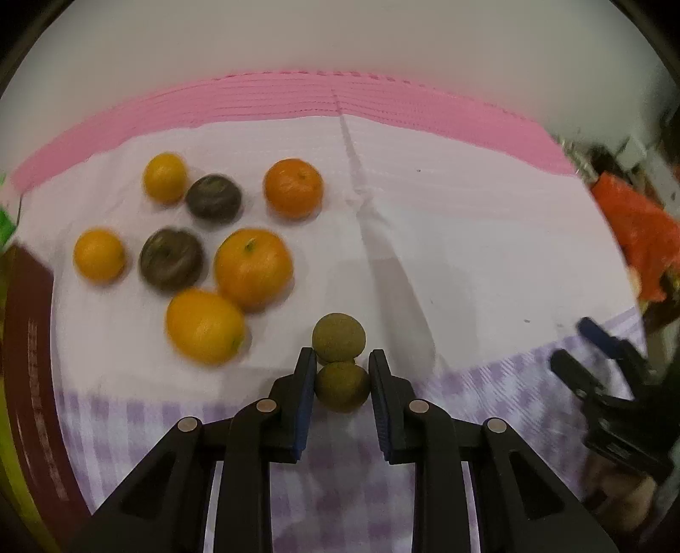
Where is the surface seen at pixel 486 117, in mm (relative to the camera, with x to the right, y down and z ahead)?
(259, -301, 337)

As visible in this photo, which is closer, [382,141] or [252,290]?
[252,290]

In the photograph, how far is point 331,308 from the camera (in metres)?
0.165

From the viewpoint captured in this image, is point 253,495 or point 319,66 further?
point 319,66

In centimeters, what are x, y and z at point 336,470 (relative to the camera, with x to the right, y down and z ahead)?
(-0.3, 10.7, 12.7)

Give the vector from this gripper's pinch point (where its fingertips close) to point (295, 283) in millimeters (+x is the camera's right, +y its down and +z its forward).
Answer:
(-29, -37, 36)

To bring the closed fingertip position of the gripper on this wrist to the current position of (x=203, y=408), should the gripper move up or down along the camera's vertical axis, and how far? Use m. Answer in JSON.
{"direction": "down", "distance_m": 0.035}

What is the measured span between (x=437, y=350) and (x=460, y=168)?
0.213m

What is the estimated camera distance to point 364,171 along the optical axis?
0.711ft

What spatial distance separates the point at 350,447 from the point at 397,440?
0.272 ft

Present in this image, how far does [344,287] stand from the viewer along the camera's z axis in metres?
0.172

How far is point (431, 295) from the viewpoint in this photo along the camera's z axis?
7.20 inches

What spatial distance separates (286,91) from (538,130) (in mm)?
527

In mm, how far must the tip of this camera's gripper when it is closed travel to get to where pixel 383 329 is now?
45

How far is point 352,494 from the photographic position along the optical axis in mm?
122

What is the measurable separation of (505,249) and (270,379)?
9.36 inches

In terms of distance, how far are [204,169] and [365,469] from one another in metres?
0.256

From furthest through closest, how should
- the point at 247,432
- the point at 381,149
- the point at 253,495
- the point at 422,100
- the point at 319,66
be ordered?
the point at 422,100
the point at 319,66
the point at 381,149
the point at 247,432
the point at 253,495

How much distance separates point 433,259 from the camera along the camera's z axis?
0.641ft

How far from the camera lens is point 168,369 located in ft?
0.419

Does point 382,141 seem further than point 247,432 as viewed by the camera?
Yes

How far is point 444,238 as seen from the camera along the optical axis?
20.7 cm

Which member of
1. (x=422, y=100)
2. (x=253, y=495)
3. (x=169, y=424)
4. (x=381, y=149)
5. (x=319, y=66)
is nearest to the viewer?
(x=253, y=495)

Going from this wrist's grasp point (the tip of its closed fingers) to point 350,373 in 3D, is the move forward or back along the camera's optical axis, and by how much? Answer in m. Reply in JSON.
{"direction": "back", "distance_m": 0.022}

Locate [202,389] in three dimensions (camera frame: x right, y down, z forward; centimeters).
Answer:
(-8.1, 6.0, 12.9)

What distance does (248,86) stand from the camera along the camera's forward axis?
0.245 meters

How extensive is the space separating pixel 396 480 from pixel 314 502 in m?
0.053
